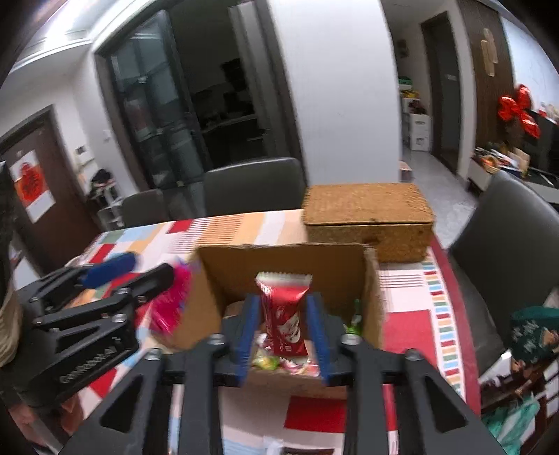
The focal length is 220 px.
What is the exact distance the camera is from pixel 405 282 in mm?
336

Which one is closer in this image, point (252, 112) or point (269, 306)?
point (269, 306)

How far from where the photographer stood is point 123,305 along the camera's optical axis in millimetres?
86

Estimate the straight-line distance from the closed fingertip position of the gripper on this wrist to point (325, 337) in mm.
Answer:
54

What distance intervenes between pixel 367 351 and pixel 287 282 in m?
0.058

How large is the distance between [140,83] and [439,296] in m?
2.096

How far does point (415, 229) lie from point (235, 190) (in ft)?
1.878

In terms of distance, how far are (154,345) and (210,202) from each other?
539 millimetres

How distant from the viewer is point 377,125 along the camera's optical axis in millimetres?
1003

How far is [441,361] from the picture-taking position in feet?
0.696

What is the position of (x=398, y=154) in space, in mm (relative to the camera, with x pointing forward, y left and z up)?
(1083, -693, 521)

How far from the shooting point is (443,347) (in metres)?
0.226

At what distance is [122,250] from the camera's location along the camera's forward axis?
659 mm

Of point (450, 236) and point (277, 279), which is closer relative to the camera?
point (277, 279)

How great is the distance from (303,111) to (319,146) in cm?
23.0

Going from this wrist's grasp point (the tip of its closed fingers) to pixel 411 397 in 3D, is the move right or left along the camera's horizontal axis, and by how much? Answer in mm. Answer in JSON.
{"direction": "right", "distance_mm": 40}

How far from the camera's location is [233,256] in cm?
27.9

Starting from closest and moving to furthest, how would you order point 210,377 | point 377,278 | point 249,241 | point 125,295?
point 210,377 < point 125,295 < point 377,278 < point 249,241

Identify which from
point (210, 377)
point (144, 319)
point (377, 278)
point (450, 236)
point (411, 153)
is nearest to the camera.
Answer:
point (210, 377)

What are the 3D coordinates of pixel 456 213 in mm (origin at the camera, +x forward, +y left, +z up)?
(1462, -1556, 247)

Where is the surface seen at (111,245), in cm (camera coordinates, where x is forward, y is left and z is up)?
(72.1, 74.6, -1.9)

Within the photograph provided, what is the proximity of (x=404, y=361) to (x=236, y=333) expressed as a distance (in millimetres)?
68

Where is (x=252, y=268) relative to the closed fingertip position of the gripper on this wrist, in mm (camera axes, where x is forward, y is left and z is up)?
(159, 42, -1)

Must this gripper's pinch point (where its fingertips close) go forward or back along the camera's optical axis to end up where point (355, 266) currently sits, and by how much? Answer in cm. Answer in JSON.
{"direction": "forward", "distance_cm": 11.8}

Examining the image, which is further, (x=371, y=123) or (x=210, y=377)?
(x=371, y=123)

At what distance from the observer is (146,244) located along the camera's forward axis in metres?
0.637

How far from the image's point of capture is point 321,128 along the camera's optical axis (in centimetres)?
109.1
